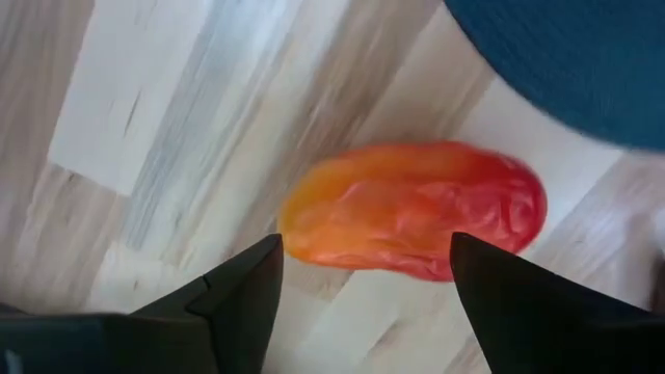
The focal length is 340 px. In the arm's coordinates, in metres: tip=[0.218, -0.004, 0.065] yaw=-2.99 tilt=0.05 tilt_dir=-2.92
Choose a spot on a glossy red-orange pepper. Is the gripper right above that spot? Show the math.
Glossy red-orange pepper: at (377, 207)
Where the gripper would land: (354, 202)
Offset right in the image ≈ 0.010 m
Offset up in the image ≈ -0.002 m
Image right, in the arm's axes = (cos(yaw), sin(yaw)) = (cos(-2.99), sin(-2.99)) = (-0.989, -0.151)
Image up, in the arm's axes = (-sin(yaw), cos(yaw)) = (0.151, -0.989)
Move = offset right × image right + offset up × image up = 0.010 × (-0.989, -0.151) + (-0.002) × (0.151, -0.989) = (-0.010, 0.000) m
Goal = tip + move = (0.218, -0.004) + (-0.010, 0.000) = (0.208, -0.004) m
Length of the move = √((-0.010)² + 0.000²) = 0.010 m
Lined up (within 0.02 m)? 0.010 < 0.02, so yes
